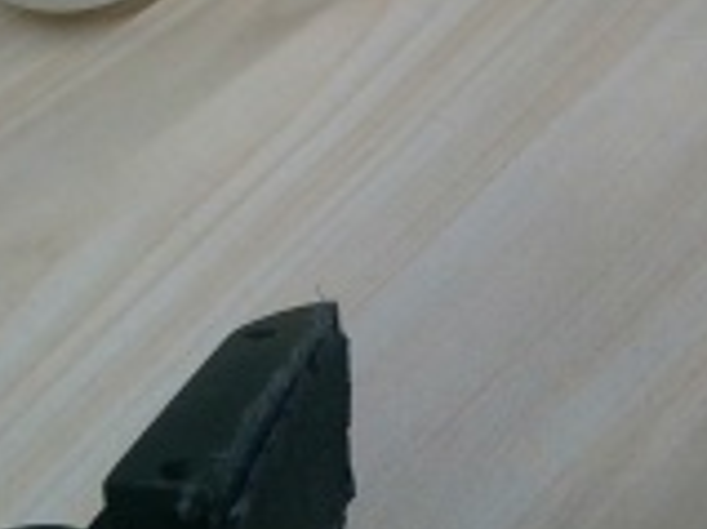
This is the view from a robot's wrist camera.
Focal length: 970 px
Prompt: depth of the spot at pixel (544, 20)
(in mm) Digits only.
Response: 190

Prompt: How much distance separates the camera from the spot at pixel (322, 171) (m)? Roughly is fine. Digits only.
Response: 0.18

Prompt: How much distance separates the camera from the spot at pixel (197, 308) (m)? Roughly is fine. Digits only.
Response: 0.17

